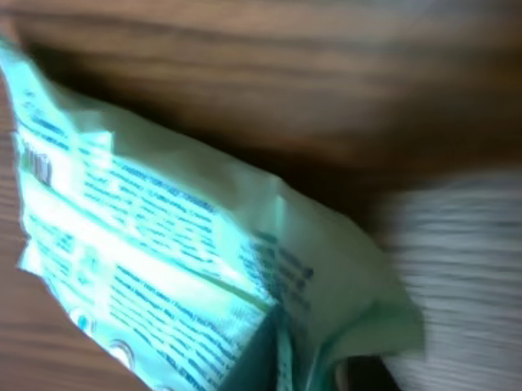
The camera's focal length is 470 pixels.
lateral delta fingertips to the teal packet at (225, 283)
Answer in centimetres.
Left: 2.2 cm
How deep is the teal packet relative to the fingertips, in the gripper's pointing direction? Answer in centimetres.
2.4 cm
